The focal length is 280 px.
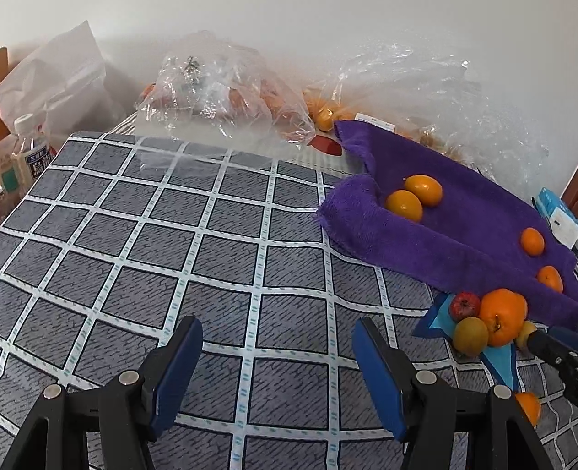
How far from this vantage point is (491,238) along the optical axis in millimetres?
266

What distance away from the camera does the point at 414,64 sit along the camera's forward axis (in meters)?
0.33

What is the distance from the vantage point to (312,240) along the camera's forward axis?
190mm

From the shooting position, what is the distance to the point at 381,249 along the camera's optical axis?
18.9cm

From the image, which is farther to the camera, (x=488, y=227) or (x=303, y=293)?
(x=488, y=227)

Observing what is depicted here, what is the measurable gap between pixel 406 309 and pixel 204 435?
142 mm

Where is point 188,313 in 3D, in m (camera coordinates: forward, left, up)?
(0.135, 0.052, -0.040)

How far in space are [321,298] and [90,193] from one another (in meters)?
0.19

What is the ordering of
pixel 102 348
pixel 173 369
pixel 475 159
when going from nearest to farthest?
pixel 173 369, pixel 102 348, pixel 475 159

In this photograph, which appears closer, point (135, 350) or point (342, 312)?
point (135, 350)

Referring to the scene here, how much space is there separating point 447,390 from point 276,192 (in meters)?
0.19

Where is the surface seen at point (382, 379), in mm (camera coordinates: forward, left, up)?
(76, -30, -45)

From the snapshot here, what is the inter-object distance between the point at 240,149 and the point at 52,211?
0.17 m

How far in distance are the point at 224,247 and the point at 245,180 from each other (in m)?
0.07

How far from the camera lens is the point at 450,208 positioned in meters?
0.29

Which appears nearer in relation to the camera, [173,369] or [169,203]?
[173,369]

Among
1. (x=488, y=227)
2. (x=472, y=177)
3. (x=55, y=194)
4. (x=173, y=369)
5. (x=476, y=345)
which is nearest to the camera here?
(x=173, y=369)

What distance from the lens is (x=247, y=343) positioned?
0.432ft

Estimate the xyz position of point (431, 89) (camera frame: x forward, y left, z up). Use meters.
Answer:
(0.368, -0.231, 0.237)

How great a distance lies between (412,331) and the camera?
159mm

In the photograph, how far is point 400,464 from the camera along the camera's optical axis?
0.09 m

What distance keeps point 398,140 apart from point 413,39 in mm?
217

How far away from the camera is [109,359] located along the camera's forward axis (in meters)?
0.10
